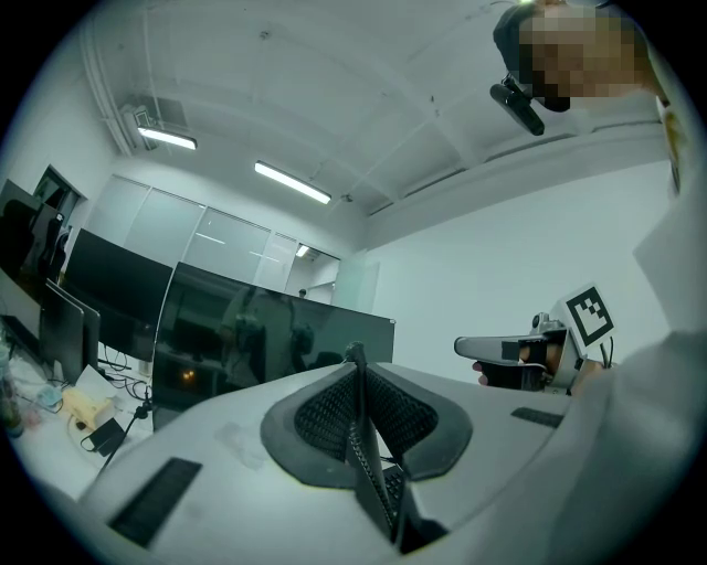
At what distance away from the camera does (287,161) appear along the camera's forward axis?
8.280 ft

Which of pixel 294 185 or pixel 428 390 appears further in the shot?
pixel 294 185

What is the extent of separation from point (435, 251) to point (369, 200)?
86.42 inches

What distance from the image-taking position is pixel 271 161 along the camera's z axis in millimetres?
2475

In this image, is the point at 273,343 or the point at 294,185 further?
the point at 294,185

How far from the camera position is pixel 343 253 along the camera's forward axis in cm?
339.6

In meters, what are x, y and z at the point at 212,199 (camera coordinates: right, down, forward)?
(-2.366, -1.368, 2.089)

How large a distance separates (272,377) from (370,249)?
2.983m

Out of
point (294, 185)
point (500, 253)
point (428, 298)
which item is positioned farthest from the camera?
point (294, 185)

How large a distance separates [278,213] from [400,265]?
90.46 inches

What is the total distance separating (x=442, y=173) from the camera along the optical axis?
7.217 ft

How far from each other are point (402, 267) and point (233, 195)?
3.022 metres

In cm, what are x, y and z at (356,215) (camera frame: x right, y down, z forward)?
(1.5, -150.9, 365.6)

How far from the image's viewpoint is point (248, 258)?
241.7cm

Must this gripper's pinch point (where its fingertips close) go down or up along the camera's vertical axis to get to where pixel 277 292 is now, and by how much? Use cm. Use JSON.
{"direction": "up", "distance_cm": 2.8}

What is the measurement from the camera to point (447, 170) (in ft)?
6.961

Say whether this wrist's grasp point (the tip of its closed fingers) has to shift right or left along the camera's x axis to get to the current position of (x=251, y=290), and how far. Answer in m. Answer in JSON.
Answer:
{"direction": "left", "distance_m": 0.229}

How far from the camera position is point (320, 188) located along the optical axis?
3.055 meters

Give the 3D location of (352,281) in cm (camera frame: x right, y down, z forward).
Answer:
(-4.6, 0.8, 287.6)

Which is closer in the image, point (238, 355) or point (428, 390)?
point (428, 390)

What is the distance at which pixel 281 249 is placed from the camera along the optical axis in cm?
273.5

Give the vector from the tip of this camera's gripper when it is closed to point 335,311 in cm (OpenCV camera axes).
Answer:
(-6.1, 2.6, 32.2)

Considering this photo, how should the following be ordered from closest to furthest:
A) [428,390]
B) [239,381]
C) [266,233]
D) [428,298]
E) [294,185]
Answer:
[428,390] < [239,381] < [428,298] < [294,185] < [266,233]

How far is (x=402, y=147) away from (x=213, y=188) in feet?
10.224

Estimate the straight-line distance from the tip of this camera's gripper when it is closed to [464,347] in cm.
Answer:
13.8

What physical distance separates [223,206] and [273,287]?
1.621 m

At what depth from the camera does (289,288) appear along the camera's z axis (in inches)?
120.21
